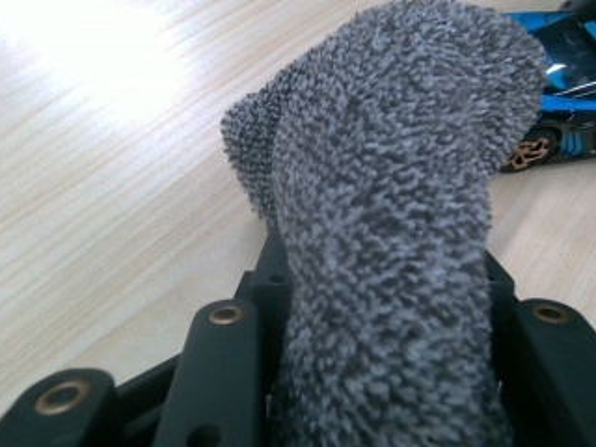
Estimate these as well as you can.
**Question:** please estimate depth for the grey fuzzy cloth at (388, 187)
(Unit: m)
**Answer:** 0.067

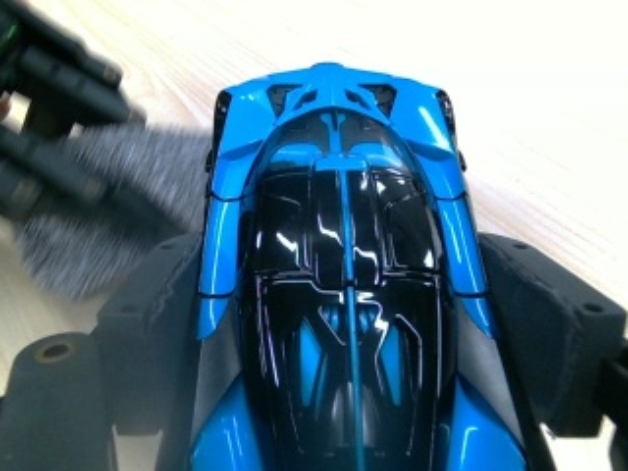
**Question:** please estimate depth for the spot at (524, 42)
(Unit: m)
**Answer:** 0.279

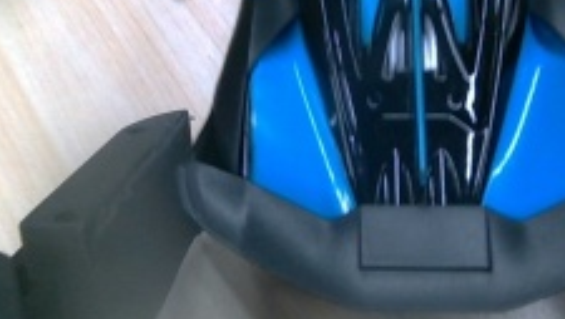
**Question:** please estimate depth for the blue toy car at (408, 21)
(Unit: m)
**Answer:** 0.077

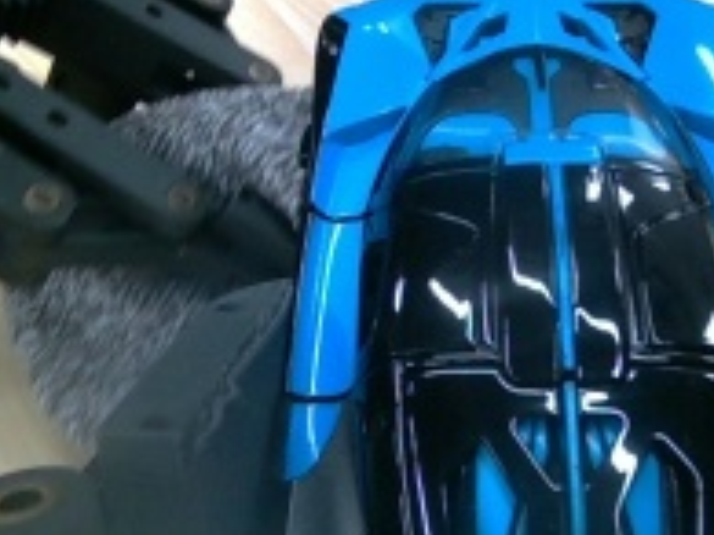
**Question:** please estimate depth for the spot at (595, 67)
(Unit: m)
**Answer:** 0.086

